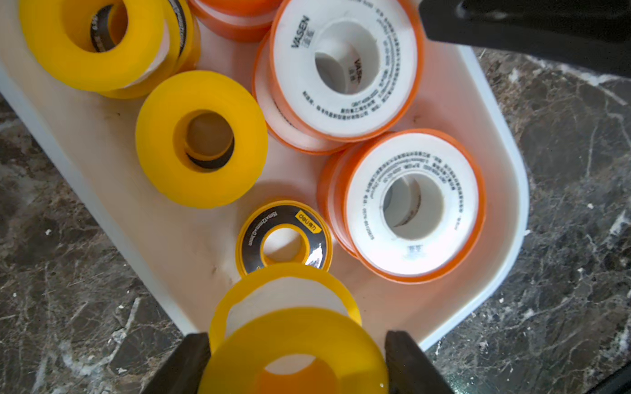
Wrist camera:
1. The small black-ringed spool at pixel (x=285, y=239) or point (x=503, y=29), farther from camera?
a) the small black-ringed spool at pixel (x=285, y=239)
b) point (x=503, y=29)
a
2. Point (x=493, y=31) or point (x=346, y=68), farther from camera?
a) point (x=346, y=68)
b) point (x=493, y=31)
a
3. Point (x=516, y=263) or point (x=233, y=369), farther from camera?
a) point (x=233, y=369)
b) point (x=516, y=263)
b
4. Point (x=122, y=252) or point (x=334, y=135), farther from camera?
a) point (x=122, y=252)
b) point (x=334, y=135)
b
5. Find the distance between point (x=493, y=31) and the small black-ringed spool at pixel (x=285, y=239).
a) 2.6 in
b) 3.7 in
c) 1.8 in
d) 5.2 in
d
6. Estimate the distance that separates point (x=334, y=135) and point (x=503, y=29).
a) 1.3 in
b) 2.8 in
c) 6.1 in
b
